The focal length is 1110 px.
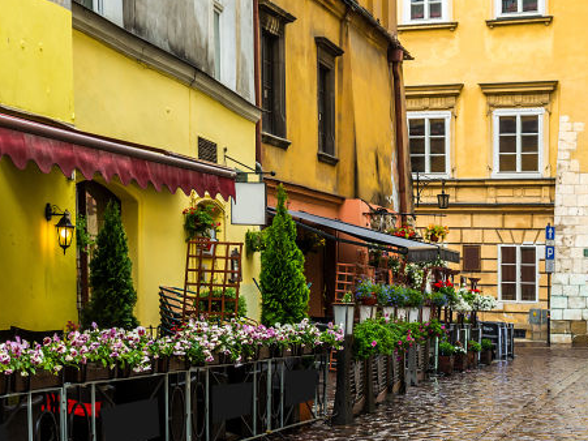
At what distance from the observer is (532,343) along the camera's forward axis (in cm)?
3268

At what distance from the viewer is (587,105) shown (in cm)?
3337

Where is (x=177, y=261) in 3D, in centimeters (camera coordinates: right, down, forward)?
(-164, 58, 1566)

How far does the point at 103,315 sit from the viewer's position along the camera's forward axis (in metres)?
12.9

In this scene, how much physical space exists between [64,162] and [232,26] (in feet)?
31.1

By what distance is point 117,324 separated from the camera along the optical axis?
13029 millimetres

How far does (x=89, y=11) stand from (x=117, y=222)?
2431 millimetres

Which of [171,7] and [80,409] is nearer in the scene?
[80,409]

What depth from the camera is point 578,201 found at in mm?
33108

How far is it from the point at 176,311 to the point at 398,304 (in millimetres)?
4908

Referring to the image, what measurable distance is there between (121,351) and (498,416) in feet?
22.4

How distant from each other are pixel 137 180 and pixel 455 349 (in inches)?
489

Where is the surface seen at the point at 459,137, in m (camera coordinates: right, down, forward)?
(4.98, -2.49, 34.19)

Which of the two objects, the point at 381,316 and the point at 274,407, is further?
the point at 381,316

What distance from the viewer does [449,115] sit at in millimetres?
34388

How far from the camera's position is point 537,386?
18.6m

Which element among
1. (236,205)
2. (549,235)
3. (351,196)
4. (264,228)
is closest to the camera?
(236,205)

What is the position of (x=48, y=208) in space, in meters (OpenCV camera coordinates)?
(-2.58, -0.13, 11.59)

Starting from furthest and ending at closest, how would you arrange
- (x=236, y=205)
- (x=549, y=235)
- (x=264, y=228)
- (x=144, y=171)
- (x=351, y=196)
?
(x=549, y=235) > (x=351, y=196) > (x=264, y=228) > (x=236, y=205) > (x=144, y=171)

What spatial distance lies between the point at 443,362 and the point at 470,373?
633 mm

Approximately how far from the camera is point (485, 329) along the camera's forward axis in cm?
2568

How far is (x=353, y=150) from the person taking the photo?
78.8 feet

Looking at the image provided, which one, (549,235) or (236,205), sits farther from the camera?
(549,235)
